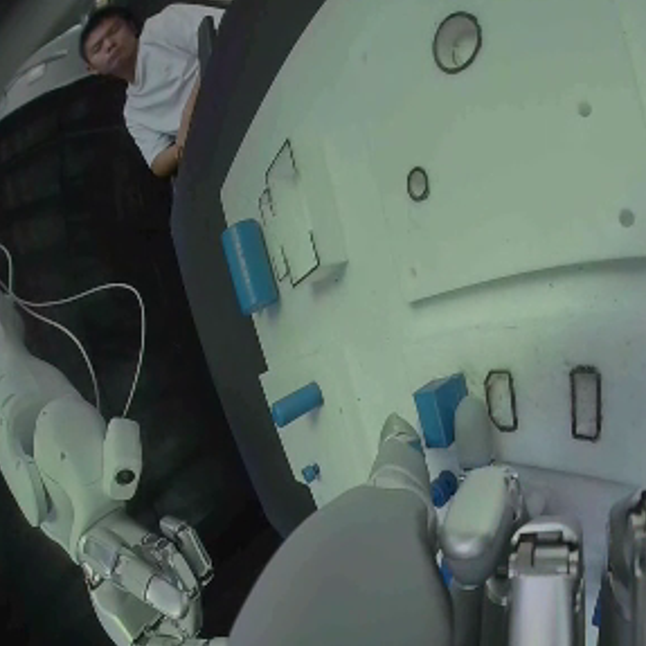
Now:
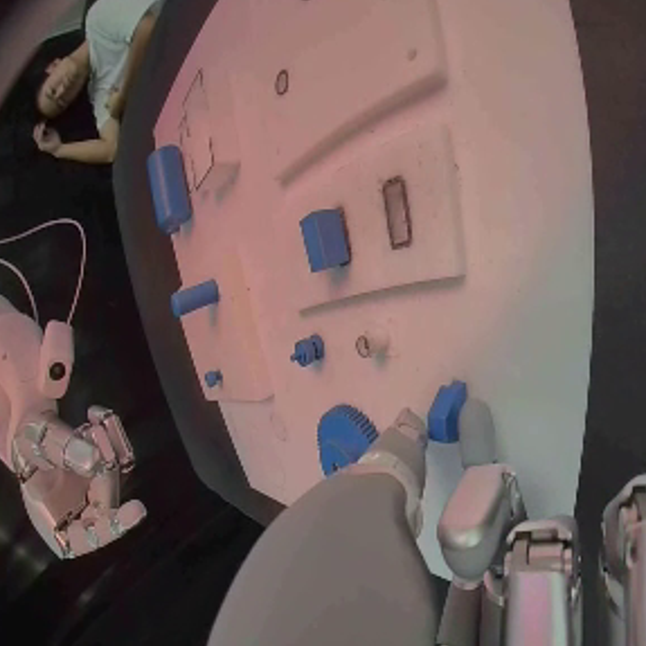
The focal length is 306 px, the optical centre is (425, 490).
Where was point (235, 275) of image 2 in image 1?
[342, 383]
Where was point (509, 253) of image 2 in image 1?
out of view
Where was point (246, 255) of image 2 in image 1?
[358, 367]
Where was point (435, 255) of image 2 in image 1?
[627, 462]
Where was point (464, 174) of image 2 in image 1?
out of view
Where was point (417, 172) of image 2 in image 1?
[619, 371]
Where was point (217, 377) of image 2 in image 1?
[315, 471]
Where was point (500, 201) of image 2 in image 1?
out of view
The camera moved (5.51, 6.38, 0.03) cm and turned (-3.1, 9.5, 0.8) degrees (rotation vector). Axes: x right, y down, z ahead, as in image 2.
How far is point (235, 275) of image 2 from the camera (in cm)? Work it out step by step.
In image 1: (342, 383)
Lens distortion: too large to triangulate
Estimated depth ≈ 18.5 cm
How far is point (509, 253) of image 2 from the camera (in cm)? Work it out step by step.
In image 1: out of view, so can't triangulate
Estimated depth ≈ 10.6 cm
